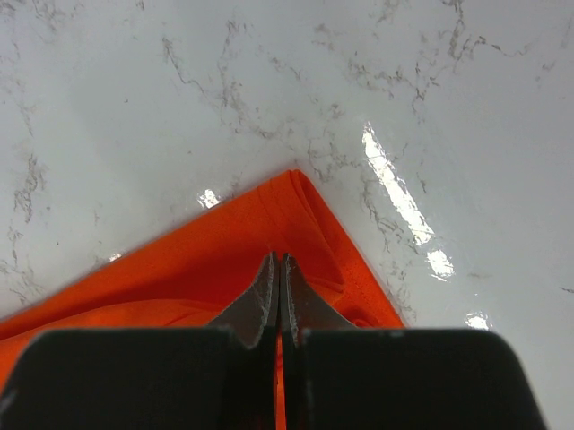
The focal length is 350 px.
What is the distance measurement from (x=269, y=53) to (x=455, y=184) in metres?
0.104

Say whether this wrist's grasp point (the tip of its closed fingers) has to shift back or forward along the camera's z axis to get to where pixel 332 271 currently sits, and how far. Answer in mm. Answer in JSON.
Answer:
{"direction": "forward", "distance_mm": 27}

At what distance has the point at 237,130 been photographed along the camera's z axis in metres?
0.167

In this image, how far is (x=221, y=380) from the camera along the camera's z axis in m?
0.034

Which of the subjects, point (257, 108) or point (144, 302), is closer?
point (257, 108)

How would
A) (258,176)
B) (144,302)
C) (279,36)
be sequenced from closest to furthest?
(279,36), (258,176), (144,302)

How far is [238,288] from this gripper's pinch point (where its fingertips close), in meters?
0.049

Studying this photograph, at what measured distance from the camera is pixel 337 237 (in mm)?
174

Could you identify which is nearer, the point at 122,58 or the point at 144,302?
the point at 122,58

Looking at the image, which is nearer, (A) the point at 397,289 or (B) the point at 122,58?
(B) the point at 122,58

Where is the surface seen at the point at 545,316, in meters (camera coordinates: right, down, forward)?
(0.134, 0.052, 0.179)

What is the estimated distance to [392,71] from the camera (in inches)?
5.97

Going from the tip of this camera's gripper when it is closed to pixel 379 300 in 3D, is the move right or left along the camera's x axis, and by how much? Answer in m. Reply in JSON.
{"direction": "right", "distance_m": 0.051}

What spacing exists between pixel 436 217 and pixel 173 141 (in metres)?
0.134

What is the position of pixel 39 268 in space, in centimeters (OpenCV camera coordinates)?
(-14.6, 3.1, 20.6)

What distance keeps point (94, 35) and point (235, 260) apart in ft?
0.413

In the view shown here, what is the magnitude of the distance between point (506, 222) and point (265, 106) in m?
0.127

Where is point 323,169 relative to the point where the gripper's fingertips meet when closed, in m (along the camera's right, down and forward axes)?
(0.020, -0.043, 0.019)

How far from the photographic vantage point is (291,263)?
0.131 metres

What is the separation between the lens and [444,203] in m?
0.167

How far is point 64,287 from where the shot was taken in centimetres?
20.8

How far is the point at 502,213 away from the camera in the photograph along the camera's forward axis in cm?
16.5

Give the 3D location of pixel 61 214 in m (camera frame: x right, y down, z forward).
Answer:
(-0.124, -0.001, 0.192)

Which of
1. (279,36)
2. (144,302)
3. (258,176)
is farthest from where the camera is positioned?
(144,302)

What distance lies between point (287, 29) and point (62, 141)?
12.7 centimetres

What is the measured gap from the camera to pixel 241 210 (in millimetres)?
175
